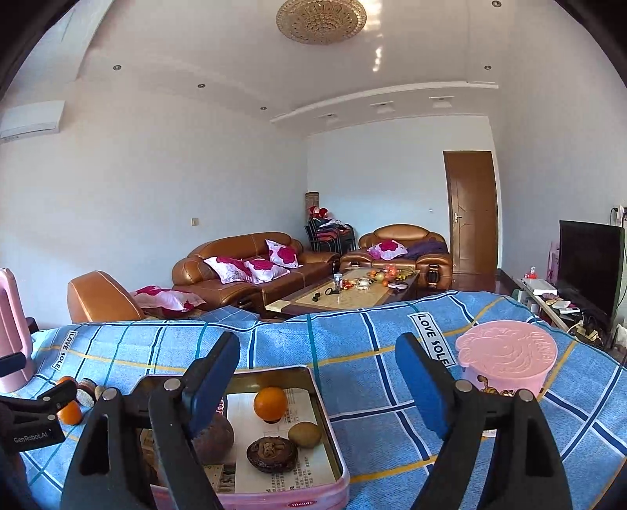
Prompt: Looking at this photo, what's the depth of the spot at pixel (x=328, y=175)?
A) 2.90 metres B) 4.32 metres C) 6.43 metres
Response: B)

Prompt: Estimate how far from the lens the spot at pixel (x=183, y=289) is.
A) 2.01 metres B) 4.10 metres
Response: A)

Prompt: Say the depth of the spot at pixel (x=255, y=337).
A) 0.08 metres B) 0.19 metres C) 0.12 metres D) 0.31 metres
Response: D)

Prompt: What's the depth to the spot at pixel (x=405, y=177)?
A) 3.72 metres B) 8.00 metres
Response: A)

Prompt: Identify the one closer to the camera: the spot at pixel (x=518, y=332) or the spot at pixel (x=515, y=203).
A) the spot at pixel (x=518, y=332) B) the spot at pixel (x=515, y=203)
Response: A)

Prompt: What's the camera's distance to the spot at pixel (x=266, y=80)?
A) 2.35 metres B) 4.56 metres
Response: A)

